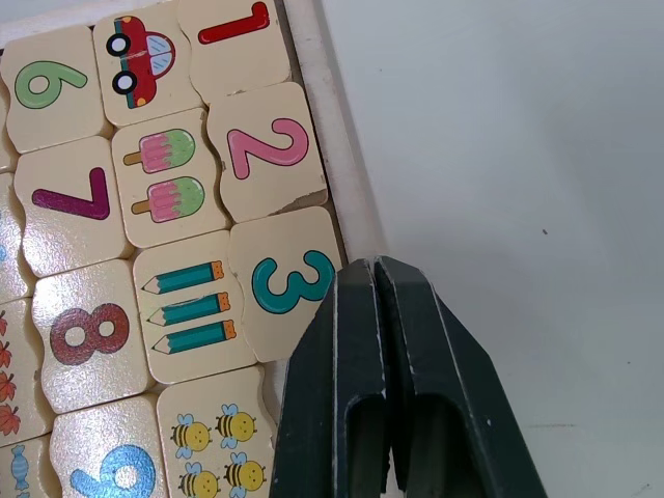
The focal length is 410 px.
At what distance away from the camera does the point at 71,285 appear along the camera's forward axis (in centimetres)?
10.7

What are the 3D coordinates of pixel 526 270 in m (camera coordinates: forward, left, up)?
(0.103, -0.051, -0.006)

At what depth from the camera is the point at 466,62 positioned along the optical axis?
0.366 ft

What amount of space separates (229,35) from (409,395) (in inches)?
4.18

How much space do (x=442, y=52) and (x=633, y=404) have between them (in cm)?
10.4

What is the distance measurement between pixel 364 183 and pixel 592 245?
0.202 feet

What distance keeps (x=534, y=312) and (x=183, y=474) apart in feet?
0.318

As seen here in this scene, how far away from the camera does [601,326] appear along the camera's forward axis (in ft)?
0.329

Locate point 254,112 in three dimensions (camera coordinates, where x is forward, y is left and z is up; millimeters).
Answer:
(110, 20, 36)

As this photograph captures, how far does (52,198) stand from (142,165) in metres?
0.026

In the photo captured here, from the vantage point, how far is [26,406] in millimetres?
104

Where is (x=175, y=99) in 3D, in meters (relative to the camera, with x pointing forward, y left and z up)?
(0.113, 0.043, 0.041)

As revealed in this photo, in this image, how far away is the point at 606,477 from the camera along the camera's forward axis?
0.096 metres

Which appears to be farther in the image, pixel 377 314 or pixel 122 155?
pixel 122 155

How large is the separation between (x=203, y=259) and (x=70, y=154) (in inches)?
1.96

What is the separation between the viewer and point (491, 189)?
0.350 ft

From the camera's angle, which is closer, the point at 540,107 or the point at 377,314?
the point at 377,314

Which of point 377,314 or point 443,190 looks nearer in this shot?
point 377,314

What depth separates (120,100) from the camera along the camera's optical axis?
11.4cm

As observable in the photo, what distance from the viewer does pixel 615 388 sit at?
9.8 cm

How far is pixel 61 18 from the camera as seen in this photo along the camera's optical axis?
12.1 cm
